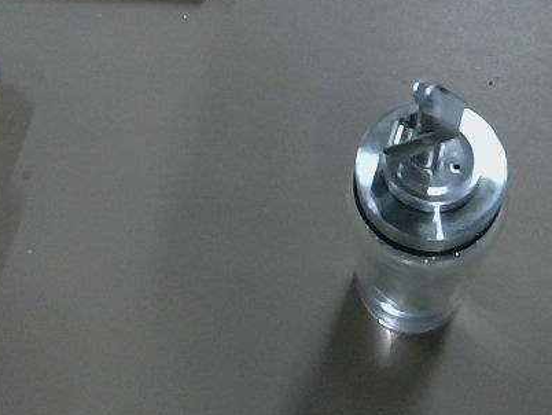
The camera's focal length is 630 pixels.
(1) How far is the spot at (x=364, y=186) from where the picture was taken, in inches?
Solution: 8.5 in
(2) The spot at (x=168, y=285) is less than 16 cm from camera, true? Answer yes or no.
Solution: no
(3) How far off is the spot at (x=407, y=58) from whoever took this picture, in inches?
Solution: 15.7 in
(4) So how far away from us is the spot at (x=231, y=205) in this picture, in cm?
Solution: 38.8 cm
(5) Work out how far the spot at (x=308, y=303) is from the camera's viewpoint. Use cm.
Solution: 36.5 cm
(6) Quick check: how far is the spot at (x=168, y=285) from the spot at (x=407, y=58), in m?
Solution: 0.204 m
